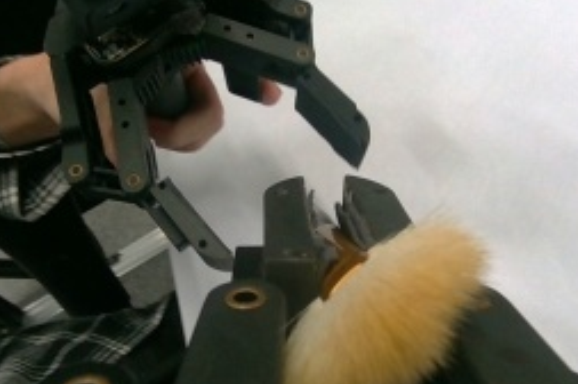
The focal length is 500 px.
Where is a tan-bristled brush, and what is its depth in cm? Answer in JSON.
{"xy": [371, 339], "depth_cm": 6.9}
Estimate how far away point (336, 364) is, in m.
0.067
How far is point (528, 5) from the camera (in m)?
0.340
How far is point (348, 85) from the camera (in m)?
0.369
